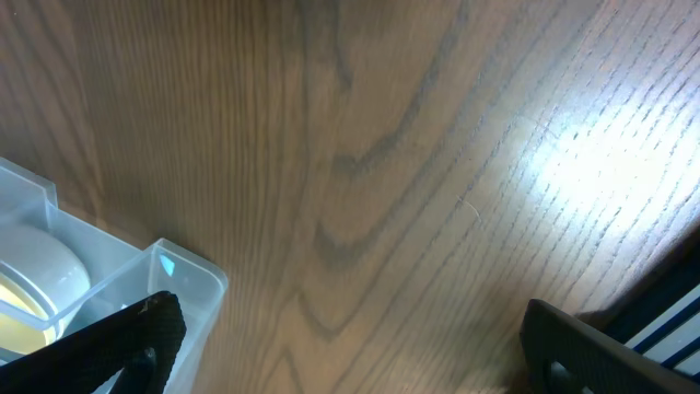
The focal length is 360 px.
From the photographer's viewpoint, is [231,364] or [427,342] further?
[231,364]

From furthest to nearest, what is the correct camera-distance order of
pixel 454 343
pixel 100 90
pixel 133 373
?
pixel 454 343 > pixel 100 90 > pixel 133 373

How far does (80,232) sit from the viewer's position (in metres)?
0.316

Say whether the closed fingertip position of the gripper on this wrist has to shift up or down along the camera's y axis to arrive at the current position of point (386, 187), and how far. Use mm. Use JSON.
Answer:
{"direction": "up", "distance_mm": 40}

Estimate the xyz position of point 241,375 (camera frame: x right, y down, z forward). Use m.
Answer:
(-0.117, 0.200, 0.390)

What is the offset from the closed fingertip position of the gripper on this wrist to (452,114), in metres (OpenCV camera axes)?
(0.056, -0.078, 0.094)

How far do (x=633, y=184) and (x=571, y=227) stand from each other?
0.038m

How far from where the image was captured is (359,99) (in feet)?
0.647

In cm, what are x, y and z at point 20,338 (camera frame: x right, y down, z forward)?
(-28.8, 12.6, 31.0)

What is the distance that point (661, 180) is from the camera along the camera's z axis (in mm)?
180

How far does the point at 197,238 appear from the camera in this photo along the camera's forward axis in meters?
0.289

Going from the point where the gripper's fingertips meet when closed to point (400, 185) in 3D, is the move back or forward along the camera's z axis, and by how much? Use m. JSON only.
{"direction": "forward", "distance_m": 0.124}

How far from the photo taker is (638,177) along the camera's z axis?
0.599ft

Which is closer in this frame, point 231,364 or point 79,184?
point 79,184

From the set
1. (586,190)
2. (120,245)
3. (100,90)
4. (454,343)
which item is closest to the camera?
(586,190)

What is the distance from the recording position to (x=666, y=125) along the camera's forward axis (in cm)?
16.7

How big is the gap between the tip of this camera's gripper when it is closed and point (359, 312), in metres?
0.204

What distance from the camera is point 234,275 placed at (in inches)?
11.89

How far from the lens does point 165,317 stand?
88mm

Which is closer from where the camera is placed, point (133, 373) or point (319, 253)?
point (133, 373)

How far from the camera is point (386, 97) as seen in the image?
0.634ft

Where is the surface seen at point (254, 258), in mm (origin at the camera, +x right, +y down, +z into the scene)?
(-74, 51, 285)

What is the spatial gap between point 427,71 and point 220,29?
115 mm

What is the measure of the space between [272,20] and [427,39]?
0.081m

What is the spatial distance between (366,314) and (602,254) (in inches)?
6.64

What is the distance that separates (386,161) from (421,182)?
2.5cm

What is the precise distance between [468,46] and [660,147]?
0.107m
